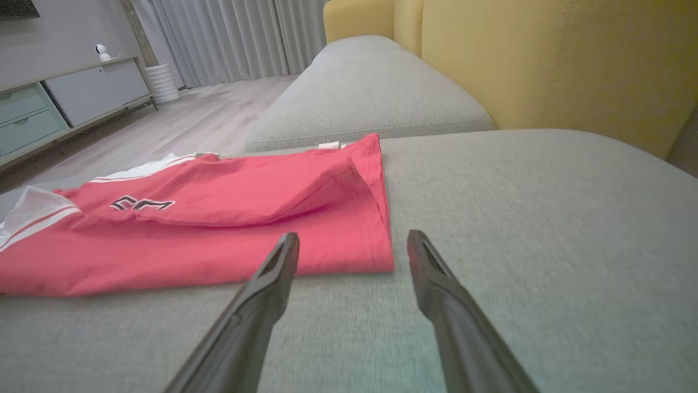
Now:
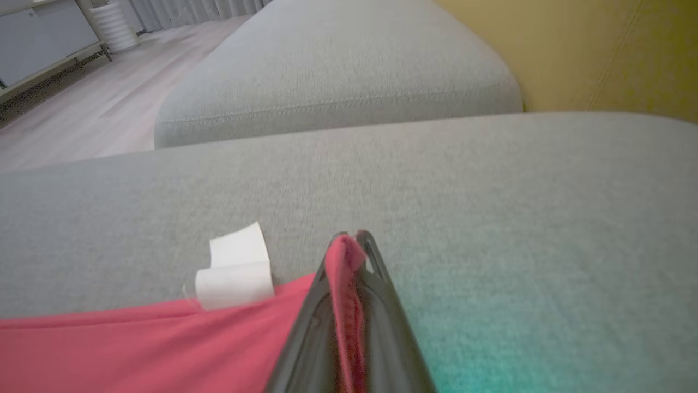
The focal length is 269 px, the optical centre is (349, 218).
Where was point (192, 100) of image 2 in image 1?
[275, 129]
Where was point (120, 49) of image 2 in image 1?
[165, 101]
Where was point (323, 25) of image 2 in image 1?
[356, 85]
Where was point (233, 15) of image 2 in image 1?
[263, 76]
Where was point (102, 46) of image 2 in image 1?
[151, 97]
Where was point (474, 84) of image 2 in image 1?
[461, 119]
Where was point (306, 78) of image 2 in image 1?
[351, 116]
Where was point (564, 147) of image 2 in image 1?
[501, 139]
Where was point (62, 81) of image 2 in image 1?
[114, 125]
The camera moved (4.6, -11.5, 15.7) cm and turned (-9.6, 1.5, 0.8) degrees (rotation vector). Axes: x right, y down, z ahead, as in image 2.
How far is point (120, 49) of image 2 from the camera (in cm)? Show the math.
Same point in image 1: (165, 101)
Lens distortion: too large to triangulate
Depth ≈ 230.0 cm
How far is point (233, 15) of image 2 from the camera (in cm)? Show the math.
Same point in image 1: (263, 76)
Lens distortion: small
Without the rotation = (263, 76) rotated by (9.6, -1.5, -0.8) degrees = (242, 12)
Disparity in x = 242 − 233 = 9 px, too small to triangulate
Depth ≈ 278.3 cm
